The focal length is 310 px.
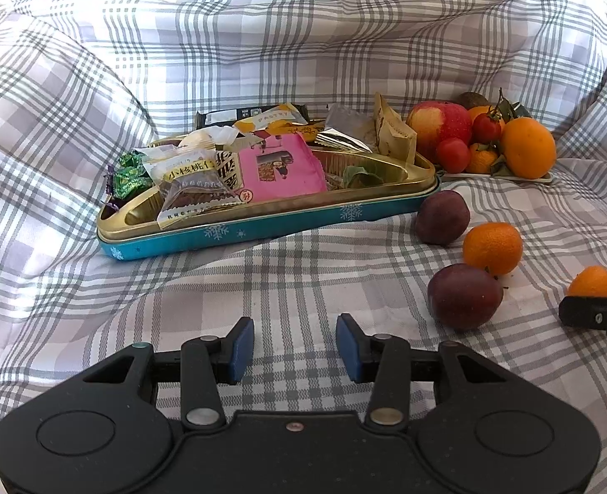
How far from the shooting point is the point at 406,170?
0.24m

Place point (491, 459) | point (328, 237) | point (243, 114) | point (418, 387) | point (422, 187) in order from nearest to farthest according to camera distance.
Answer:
point (491, 459) → point (418, 387) → point (328, 237) → point (422, 187) → point (243, 114)

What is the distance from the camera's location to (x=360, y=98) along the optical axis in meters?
0.38

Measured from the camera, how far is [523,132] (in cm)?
24.5

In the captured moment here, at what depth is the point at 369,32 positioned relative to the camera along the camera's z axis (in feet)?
0.93

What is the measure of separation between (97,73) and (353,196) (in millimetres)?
349

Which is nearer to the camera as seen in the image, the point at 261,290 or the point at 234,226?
the point at 261,290

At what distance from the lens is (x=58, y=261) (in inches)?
8.51

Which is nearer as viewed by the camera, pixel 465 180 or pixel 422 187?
pixel 422 187

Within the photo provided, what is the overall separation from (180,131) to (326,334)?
13.18 inches

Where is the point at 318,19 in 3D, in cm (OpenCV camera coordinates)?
(1.7, -23.5, 26.0)

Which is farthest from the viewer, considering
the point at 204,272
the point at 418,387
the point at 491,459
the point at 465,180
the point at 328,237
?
the point at 465,180

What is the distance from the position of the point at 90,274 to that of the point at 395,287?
230mm

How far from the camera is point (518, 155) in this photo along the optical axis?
0.830 feet

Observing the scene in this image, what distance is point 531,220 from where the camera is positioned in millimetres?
225

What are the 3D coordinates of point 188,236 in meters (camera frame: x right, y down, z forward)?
(-0.083, -0.007, 0.214)

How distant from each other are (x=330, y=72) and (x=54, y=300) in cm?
39.9

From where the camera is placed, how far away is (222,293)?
18.5cm

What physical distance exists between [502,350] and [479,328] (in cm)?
2.0

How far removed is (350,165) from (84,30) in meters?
0.37

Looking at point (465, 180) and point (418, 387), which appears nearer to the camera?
point (418, 387)

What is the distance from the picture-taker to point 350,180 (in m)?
0.23

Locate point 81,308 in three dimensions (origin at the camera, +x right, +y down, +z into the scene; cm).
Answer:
(-16.0, 4.4, 18.1)
